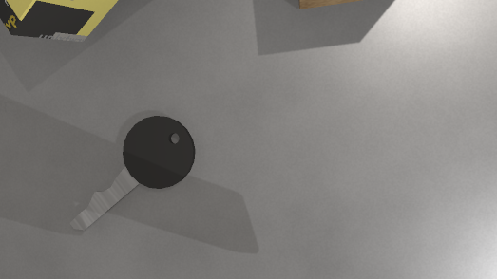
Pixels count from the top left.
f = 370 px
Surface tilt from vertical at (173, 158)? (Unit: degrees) 90°
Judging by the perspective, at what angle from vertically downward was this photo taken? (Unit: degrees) 7°
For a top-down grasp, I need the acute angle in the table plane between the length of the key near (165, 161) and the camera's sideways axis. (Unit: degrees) 55°
